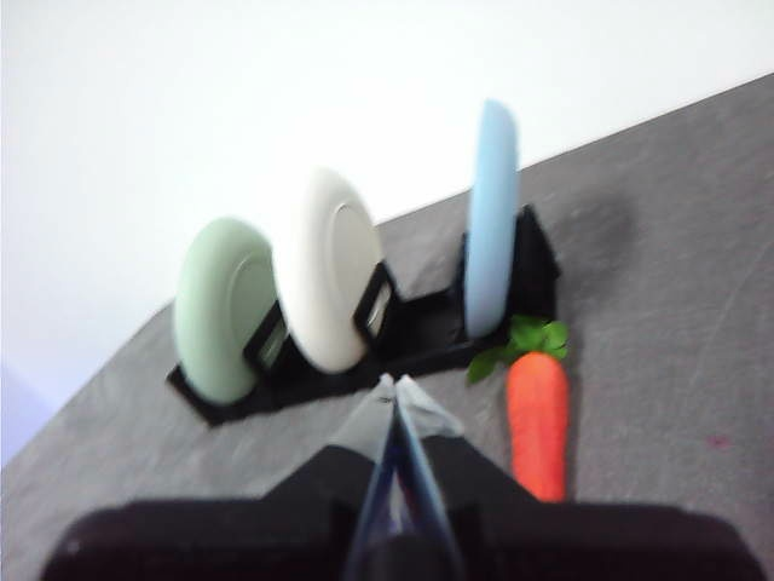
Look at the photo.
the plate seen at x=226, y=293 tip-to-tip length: 7.0 in
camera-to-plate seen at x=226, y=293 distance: 20.8 in
